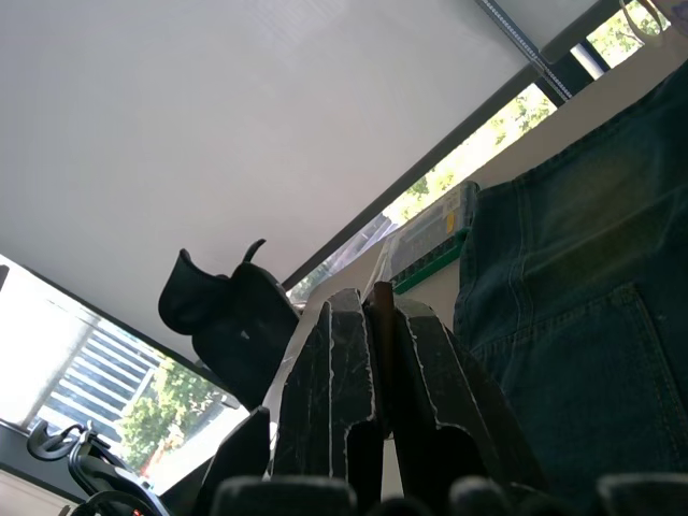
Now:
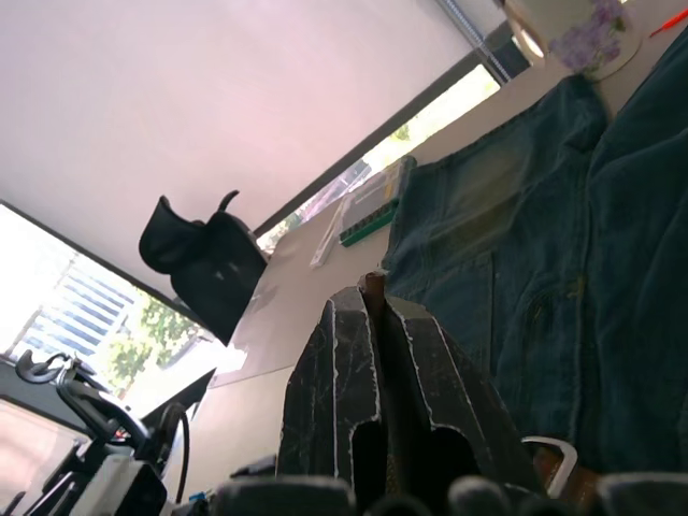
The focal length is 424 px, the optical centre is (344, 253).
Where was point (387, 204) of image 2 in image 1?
[451, 238]
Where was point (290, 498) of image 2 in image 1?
on the gripper
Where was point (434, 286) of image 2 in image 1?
[549, 336]
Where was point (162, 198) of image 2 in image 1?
[182, 251]
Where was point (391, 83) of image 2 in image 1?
[433, 110]
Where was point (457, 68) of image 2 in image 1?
[510, 85]
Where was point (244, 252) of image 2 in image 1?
[273, 307]
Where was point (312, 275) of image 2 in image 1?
hidden
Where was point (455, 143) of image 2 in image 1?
[528, 160]
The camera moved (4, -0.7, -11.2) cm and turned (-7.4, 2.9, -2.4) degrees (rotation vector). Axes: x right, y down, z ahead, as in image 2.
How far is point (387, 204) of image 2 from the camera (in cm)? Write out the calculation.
Match in image 1: (451, 238)
Lens distortion: small
Without the rotation = (451, 238) rotated by (7.4, -2.9, 2.4) degrees = (431, 187)
Shift in x = 431 - 387 = 44 px
Pixels from centre = 431 - 344 = 87 px
Depth = (focal length * move right - pixels from centre * move ahead) / shift = (424 * 4 - 87 * (-11.2)) / 44 = (1696 - (-974.4)) / 44 = 2670.4 / 44 = 60.7 cm
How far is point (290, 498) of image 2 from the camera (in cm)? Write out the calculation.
Match in image 1: it moves with the camera, so can't triangulate
Depth by eye ~ 4.6 cm
